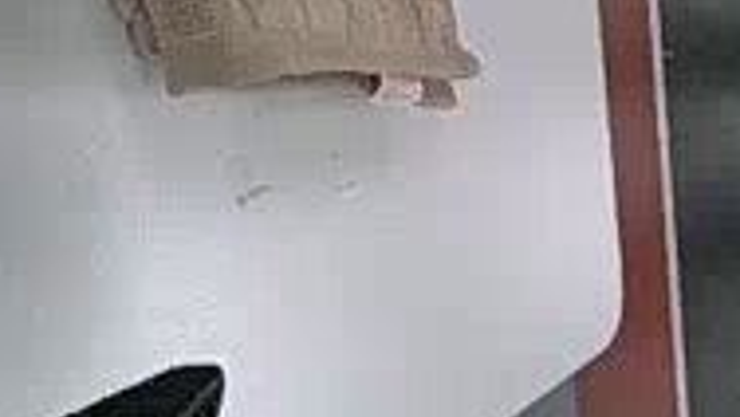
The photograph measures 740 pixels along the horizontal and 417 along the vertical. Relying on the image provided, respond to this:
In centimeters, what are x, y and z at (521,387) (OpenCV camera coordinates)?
(8.2, 9.6, 46.1)

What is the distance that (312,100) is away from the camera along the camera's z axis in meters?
0.342

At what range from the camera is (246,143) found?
315 mm

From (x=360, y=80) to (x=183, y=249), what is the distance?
10.5cm

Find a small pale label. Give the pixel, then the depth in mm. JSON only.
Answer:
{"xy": [391, 92], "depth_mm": 320}

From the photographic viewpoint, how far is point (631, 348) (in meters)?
2.712

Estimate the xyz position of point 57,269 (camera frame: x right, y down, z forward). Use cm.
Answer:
(-8.3, 1.6, 26.1)

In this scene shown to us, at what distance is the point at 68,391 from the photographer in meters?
0.264

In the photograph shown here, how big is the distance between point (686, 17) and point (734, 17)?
0.825 metres

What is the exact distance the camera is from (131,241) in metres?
0.279

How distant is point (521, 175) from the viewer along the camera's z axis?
1.533 feet

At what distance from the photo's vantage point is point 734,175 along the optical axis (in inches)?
150.70

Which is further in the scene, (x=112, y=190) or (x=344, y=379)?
(x=344, y=379)

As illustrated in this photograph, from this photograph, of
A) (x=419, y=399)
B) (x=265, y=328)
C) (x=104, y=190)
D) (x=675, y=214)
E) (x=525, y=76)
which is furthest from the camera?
(x=675, y=214)

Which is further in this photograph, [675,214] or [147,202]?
[675,214]

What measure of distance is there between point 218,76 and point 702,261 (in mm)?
3426

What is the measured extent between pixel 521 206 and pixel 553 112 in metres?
0.068

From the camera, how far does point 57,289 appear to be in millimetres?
261
